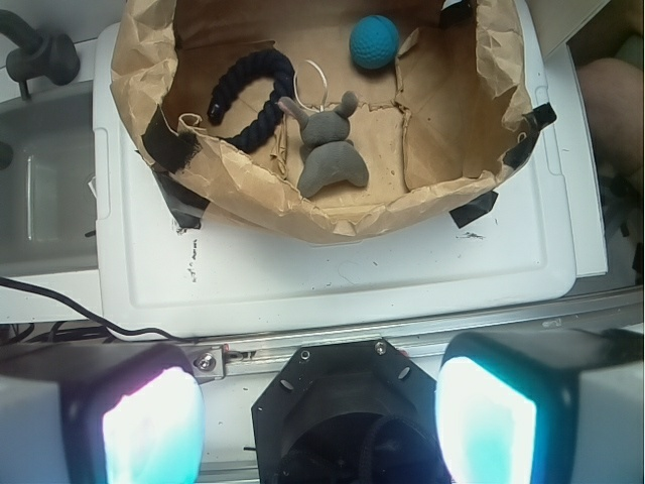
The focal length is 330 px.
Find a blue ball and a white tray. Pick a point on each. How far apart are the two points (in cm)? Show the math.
Blue ball: pixel (373, 41), depth ≈ 25.2 cm
White tray: pixel (333, 283), depth ≈ 27.7 cm
Gap in the image plane ≈ 19.3 cm
Depth gap = 27.7 - 25.2 = 2.5 cm
Straight-line distance = sqrt(gap in the image plane^2 + depth gap^2) = sqrt(19.3^2 + 2.5^2) = 19.5 cm
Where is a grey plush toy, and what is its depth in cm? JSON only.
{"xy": [330, 153], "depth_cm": 25.0}
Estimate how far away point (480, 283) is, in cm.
27.4
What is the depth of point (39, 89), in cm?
31.3
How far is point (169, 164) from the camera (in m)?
0.171
